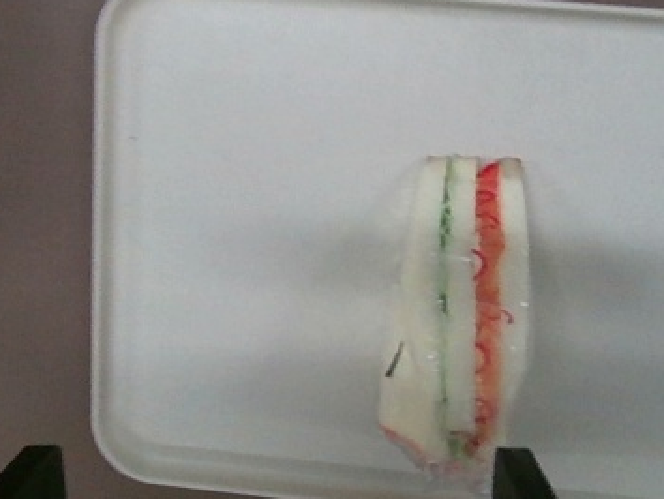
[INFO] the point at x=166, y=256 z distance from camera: 379 mm
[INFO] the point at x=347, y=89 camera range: 352 mm
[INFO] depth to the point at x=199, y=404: 397 mm
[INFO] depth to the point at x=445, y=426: 341 mm
